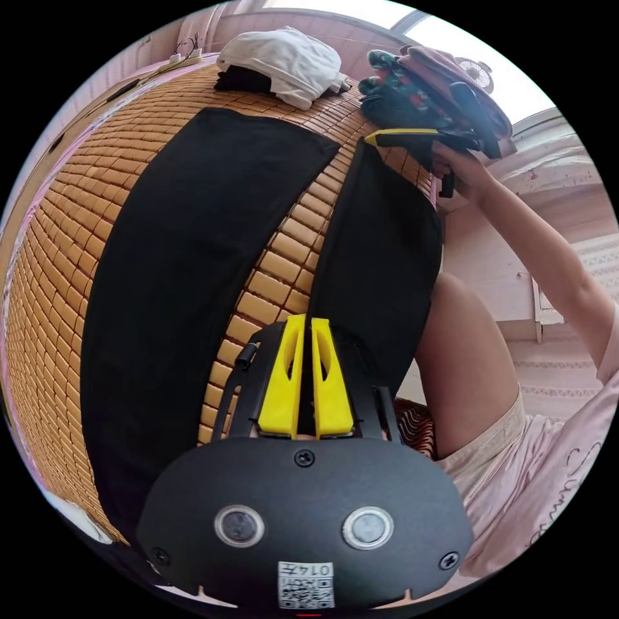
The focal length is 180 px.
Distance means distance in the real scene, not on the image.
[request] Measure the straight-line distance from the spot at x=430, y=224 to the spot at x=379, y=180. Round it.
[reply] 10 centimetres
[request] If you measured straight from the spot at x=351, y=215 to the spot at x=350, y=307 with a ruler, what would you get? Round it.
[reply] 10 centimetres
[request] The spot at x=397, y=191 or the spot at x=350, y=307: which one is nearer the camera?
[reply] The spot at x=350, y=307
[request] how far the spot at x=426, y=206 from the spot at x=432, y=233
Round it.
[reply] 5 centimetres
